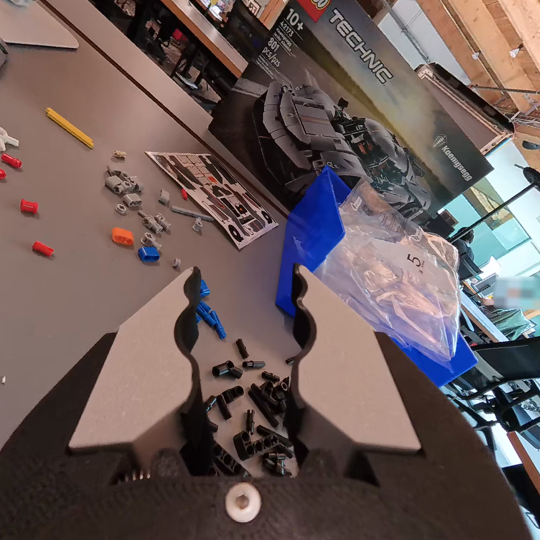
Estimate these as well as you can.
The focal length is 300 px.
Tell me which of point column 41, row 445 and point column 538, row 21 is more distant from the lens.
point column 538, row 21
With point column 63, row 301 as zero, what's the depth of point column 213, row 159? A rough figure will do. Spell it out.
thirty-one centimetres
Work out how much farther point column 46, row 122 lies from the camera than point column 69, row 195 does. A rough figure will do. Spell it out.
four centimetres
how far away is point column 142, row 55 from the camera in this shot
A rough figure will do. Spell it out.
fifty-five centimetres
